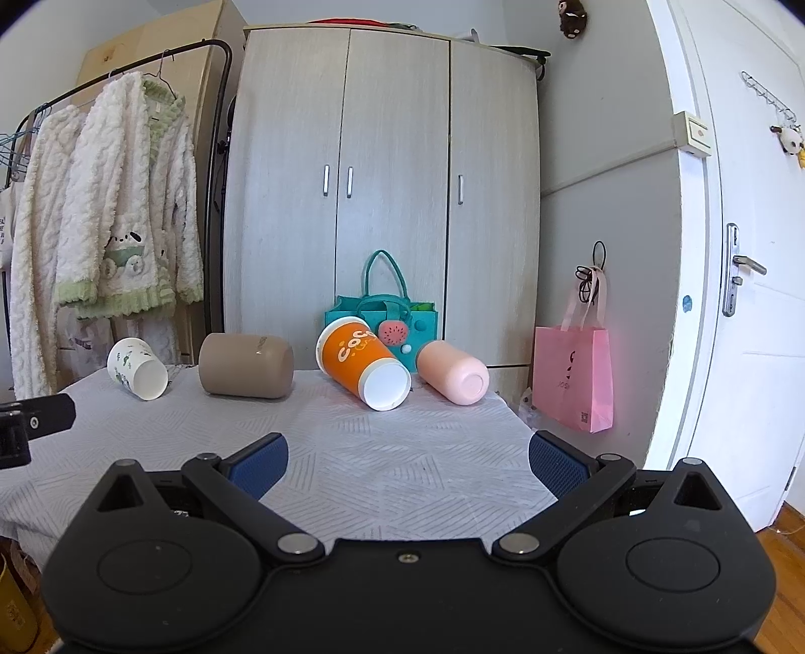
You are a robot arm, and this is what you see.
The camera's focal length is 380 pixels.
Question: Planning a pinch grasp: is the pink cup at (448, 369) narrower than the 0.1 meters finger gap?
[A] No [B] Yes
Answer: B

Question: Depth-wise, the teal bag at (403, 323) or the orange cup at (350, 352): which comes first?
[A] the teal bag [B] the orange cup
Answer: B

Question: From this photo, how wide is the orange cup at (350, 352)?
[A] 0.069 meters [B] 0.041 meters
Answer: A

